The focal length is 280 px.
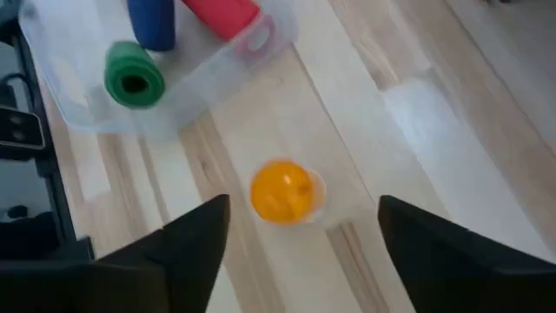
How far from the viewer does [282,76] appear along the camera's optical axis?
248mm

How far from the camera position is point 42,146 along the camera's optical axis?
28.7 centimetres

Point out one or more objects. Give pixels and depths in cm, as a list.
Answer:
- bottle (282,191): 15.1 cm

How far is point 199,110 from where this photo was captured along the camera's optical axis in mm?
263

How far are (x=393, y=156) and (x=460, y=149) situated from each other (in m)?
0.05

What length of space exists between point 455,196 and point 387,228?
0.14 meters

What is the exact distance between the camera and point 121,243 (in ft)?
0.86

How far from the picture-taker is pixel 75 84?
1.005 ft

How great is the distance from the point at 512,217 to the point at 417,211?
15.9cm

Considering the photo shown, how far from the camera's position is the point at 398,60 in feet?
0.74

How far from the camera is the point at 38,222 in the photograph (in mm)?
288

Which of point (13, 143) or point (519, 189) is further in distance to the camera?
point (13, 143)

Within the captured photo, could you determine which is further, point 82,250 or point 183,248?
point 82,250

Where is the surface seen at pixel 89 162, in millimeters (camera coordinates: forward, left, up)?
(286, 194, -4)

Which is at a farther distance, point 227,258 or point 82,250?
point 82,250

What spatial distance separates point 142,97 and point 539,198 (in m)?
0.28

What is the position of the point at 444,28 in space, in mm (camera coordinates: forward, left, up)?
(221, -131, 102)

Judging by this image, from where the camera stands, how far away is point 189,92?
10.59 inches
